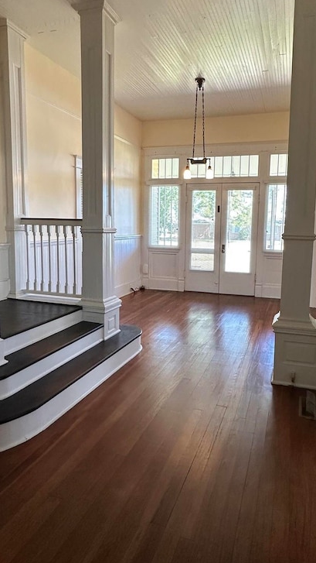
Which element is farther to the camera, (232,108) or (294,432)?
(232,108)

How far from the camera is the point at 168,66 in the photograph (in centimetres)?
463

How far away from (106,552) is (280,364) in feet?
6.53

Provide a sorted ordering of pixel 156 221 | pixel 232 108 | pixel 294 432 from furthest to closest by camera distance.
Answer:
pixel 156 221
pixel 232 108
pixel 294 432

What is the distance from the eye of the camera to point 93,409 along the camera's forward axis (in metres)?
2.79

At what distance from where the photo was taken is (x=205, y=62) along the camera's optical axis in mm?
4444

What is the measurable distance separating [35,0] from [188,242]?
446 cm

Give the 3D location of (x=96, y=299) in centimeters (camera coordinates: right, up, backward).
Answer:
(-61, -17, -369)

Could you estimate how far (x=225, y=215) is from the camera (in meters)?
6.65

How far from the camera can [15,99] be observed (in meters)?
3.99

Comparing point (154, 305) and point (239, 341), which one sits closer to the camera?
point (239, 341)

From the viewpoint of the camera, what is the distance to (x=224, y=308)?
586 centimetres

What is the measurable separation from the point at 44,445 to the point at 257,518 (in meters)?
1.32

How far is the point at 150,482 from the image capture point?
2.00 m

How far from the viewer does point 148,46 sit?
13.4 feet

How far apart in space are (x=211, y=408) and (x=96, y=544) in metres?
1.30

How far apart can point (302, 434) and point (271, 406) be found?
0.38m

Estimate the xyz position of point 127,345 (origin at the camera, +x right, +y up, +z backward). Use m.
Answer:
(-0.29, -0.61, -3.63)

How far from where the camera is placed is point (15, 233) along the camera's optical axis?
413 cm

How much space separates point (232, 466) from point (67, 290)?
8.16 feet

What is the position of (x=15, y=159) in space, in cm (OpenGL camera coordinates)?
(-156, 135, -404)

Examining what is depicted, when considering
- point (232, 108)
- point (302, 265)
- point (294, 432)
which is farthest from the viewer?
point (232, 108)

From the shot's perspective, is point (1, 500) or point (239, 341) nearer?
point (1, 500)
